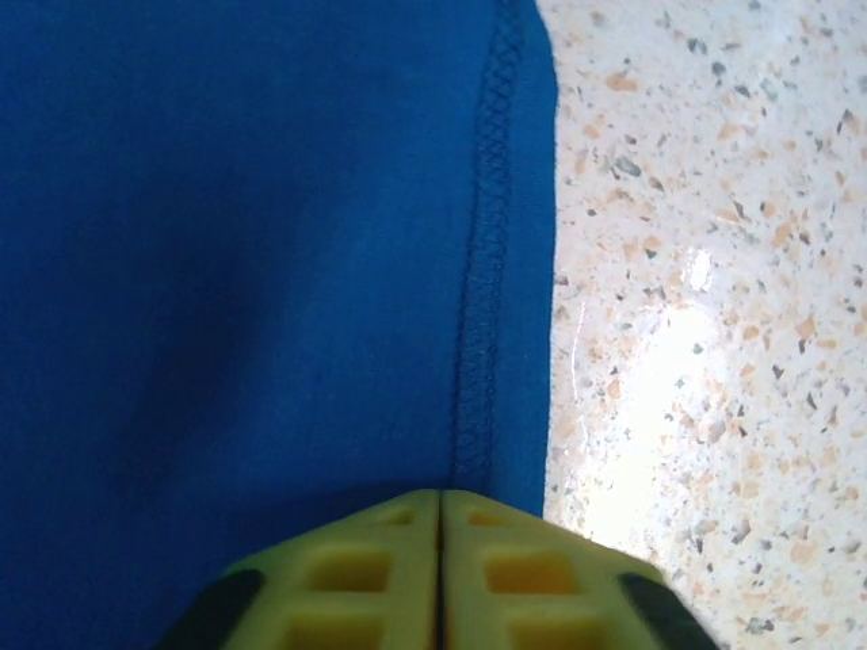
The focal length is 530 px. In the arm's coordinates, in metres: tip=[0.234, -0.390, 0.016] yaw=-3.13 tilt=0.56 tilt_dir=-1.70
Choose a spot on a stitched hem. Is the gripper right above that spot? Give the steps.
Stitched hem: pixel (482, 271)
Going straight down, the gripper lands at: (440, 517)
Gap right in the image ≈ 0.008 m
Gap up in the image ≈ 0.044 m
Image right, in the arm's axes = (cos(yaw), sin(yaw)) = (cos(-3.13), sin(-3.13)) = (-1.000, -0.012)
Image up, in the arm's axes = (-sin(yaw), cos(yaw)) = (0.012, -1.000)
Move = gap right * image right + gap up * image up = 0.008 * (-1.000, -0.012) + 0.044 * (0.012, -1.000) = (-0.007, -0.044) m
Goal = tip + move = (0.234, -0.390) + (-0.007, -0.044) = (0.227, -0.434) m
Length of the move = sqrt((-0.007)^2 + (-0.044)^2) = 0.045 m
Lined up (within 0.02 m)? 0.045 >= 0.02, so no
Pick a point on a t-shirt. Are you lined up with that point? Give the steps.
T-shirt: pixel (232, 243)
Going straight down, the gripper lands at: (440, 517)
Gap right in the image ≈ -0.037 m
Gap up in the image ≈ 0.048 m
Image right, in the arm's axes = (cos(yaw), sin(yaw)) = (cos(-3.13), sin(-3.13)) = (-1.000, -0.012)
Image up, in the arm's axes = (-sin(yaw), cos(yaw)) = (0.012, -1.000)
Move = gap right * image right + gap up * image up = -0.037 * (-1.000, -0.012) + 0.048 * (0.012, -1.000) = (0.038, -0.048) m
Goal = tip + move = (0.234, -0.390) + (0.038, -0.048) = (0.272, -0.438) m
Length of the move = sqrt(0.038^2 + (-0.048)^2) = 0.061 m
Lined up (within 0.02 m)? 0.061 >= 0.02, so no
